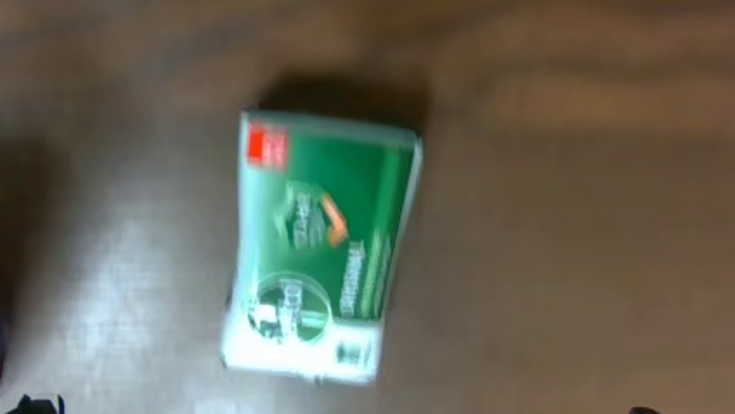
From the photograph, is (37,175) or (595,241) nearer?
(37,175)

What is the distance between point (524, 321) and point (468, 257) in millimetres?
36

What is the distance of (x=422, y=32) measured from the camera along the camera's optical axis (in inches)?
7.37

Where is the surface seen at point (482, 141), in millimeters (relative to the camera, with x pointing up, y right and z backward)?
(23, 40, -199)

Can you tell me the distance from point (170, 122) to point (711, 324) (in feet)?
0.724

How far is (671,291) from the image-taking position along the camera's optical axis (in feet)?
0.728

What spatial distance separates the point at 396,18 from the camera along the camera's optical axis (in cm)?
18.5

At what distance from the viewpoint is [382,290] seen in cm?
18.3

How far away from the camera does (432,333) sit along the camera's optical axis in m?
0.221

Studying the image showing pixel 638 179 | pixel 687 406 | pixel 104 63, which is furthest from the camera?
pixel 687 406

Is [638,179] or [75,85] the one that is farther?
[638,179]

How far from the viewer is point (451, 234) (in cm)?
20.9

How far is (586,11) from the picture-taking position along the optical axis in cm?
18.9

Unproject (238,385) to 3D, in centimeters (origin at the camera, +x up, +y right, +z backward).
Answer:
(-7.3, -5.3, -22.3)

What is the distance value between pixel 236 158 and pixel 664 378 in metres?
0.194

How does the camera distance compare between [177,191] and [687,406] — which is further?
[687,406]

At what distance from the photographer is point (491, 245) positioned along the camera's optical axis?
211 millimetres

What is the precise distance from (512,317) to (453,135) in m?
0.077

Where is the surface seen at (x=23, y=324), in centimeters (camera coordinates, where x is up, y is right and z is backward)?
(-4.6, -13.4, -20.9)

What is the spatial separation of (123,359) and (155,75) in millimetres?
112

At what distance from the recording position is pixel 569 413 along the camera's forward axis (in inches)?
9.30

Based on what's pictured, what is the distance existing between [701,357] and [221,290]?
0.641ft

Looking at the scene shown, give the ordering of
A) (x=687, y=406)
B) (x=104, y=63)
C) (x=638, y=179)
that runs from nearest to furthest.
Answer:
(x=104, y=63), (x=638, y=179), (x=687, y=406)
